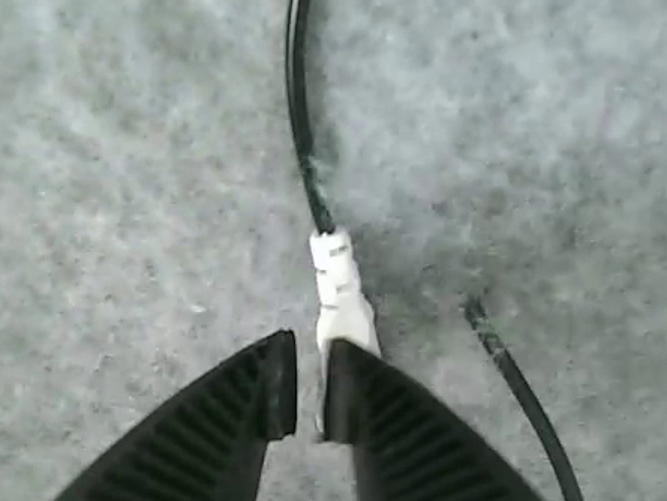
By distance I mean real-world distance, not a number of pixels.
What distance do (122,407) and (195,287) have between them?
1.67 inches

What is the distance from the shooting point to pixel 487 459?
96mm

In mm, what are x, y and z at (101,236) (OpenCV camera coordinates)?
(-49, -3, 143)

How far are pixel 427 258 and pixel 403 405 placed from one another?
3.9 centimetres

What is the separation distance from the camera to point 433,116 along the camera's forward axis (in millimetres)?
124

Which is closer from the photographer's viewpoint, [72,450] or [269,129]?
[269,129]

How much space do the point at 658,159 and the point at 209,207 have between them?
8.6 cm

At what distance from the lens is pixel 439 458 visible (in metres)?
0.098

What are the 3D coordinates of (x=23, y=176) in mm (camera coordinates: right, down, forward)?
(-62, -15, 136)

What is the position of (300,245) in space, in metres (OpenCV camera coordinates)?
(-0.007, -0.001, 0.141)

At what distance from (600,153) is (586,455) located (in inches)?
3.09

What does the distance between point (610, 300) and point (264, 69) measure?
0.085 m

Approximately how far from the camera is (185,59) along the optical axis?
0.122 meters

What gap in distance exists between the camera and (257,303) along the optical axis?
0.489 feet

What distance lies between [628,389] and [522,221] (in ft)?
0.167

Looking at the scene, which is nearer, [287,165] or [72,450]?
[287,165]

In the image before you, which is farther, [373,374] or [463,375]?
[463,375]

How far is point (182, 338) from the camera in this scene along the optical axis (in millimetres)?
155

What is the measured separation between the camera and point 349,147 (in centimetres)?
12.9

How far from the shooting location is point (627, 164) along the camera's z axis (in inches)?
4.99

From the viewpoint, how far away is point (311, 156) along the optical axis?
13.0cm
